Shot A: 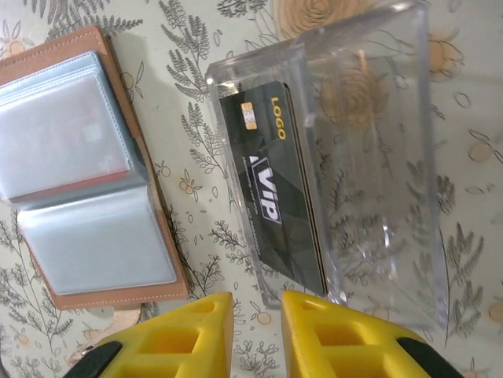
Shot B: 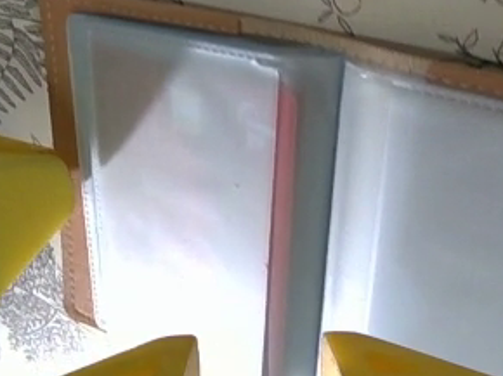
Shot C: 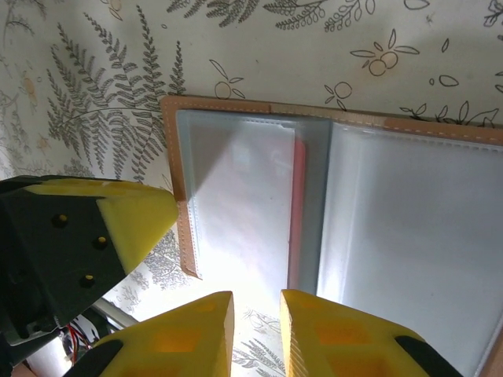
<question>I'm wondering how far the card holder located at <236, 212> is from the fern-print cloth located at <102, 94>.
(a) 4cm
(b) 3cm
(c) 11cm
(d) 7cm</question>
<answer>c</answer>
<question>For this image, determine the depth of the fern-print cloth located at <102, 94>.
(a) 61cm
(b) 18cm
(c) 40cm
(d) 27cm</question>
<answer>b</answer>
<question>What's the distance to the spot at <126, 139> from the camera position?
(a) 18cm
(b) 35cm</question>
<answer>a</answer>
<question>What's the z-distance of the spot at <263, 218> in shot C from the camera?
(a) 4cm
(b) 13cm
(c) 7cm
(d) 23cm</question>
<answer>b</answer>
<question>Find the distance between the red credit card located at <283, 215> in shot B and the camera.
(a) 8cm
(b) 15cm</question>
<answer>b</answer>
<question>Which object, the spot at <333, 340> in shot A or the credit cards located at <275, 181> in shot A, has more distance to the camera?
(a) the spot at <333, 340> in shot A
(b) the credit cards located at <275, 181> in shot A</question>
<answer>b</answer>
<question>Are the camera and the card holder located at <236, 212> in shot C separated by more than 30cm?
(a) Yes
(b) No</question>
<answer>b</answer>
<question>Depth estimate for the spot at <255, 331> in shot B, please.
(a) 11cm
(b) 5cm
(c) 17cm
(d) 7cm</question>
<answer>c</answer>
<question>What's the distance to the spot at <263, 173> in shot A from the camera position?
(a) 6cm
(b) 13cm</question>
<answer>b</answer>
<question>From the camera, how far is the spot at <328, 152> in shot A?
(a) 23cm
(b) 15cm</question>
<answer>b</answer>
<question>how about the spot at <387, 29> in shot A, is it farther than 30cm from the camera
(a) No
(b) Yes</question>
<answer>a</answer>
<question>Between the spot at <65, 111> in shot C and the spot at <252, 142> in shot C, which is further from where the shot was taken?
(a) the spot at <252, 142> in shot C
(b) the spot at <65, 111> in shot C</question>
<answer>b</answer>
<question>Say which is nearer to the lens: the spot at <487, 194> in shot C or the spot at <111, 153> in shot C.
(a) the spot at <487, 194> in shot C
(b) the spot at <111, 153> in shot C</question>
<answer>a</answer>
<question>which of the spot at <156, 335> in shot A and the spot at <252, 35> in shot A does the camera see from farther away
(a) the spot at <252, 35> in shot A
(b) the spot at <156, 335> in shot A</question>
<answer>a</answer>
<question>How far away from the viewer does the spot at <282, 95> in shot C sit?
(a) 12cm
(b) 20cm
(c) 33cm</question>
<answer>a</answer>
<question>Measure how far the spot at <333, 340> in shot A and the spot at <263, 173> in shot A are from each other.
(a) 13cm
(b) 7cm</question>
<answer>b</answer>
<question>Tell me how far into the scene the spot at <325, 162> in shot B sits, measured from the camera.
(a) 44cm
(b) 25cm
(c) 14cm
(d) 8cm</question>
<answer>c</answer>
